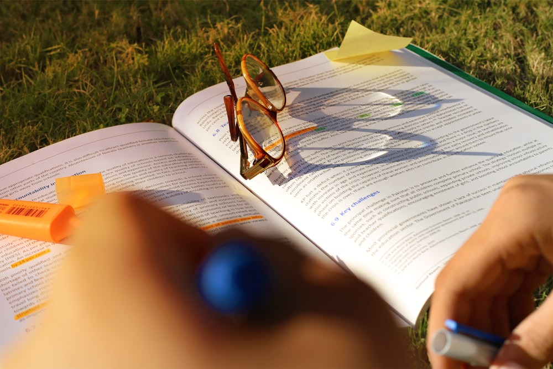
- the eyeglass lens at pixel (x=262, y=129) length estimate: 48 millimeters
- real length of the yellow sticky note at pixel (x=365, y=42): 74 millimeters
